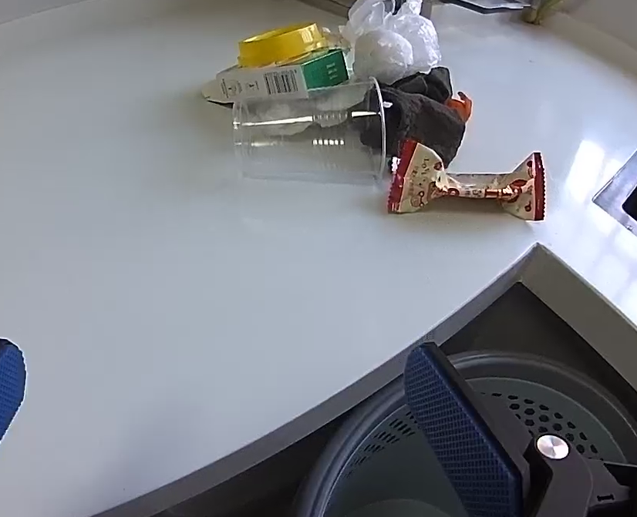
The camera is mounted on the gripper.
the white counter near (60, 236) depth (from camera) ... 0.258 m
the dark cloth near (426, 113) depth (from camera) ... 0.326 m
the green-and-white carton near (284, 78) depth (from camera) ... 0.330 m
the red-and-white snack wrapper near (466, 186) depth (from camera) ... 0.311 m
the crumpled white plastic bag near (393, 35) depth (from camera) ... 0.319 m
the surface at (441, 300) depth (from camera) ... 0.259 m
